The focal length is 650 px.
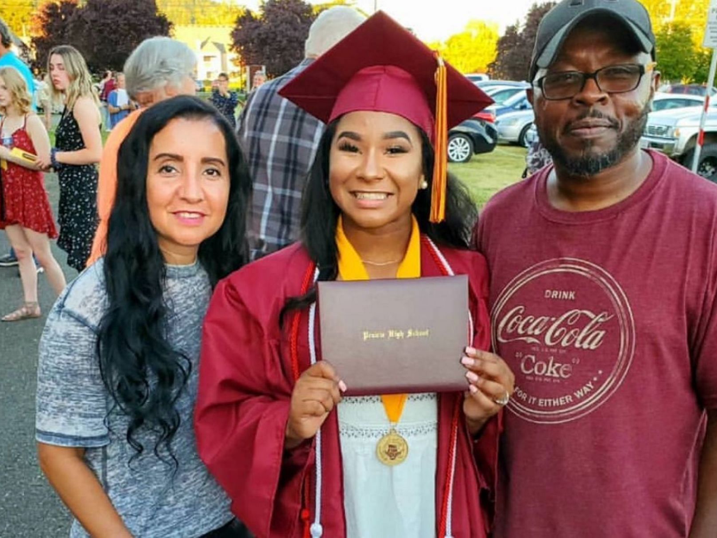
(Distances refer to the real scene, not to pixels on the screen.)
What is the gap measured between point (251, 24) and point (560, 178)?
152ft

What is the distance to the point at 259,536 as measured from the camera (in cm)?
154

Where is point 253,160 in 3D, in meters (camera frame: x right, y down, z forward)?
(-0.55, -0.56, 3.35)

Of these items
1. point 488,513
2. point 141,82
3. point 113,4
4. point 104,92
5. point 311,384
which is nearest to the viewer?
point 311,384

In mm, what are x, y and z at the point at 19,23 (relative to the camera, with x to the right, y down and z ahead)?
(-33286, -24080, 63275)

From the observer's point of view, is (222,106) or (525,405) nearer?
(525,405)

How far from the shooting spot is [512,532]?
62.3 inches

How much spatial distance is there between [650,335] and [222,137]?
1147mm

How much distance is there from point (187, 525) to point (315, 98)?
1209 millimetres

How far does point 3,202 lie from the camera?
507 centimetres

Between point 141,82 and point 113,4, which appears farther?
point 113,4

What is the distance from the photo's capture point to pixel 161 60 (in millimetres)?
3562

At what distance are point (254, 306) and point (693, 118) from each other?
12.3 metres

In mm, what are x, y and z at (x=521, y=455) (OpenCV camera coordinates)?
(394, 449, 1560)

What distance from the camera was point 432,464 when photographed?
63.8 inches

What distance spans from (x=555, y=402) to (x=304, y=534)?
687 mm

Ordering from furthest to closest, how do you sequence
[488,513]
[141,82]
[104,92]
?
[104,92] > [141,82] > [488,513]

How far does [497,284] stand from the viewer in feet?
5.40

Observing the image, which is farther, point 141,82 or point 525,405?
point 141,82

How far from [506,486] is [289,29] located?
45254 millimetres

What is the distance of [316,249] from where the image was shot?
1.71 m

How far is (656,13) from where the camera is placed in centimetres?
4108

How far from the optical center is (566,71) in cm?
155
